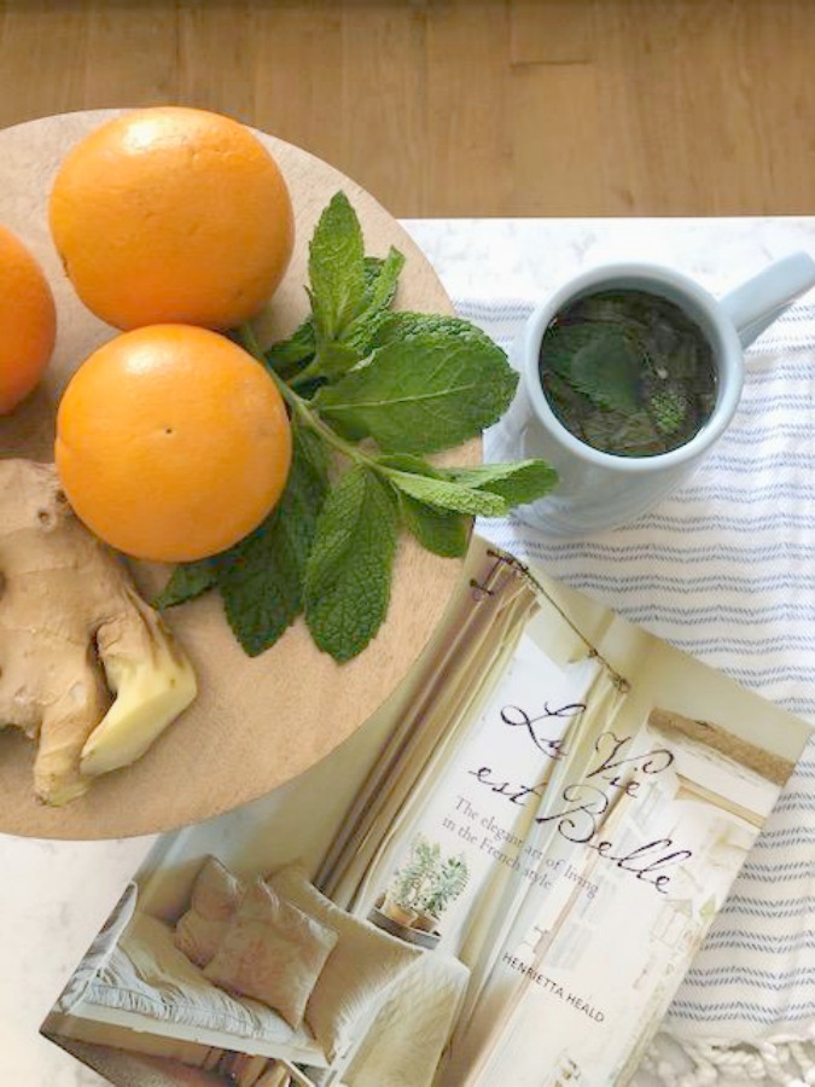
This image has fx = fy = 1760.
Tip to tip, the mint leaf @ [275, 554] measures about 0.07 m.
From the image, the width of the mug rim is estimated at 0.08 m.
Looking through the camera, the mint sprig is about 0.59 m away.
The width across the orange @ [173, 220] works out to 0.08 m.
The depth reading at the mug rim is 0.65 m.
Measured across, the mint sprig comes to 0.11 m.
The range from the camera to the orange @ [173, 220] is 0.55 m.
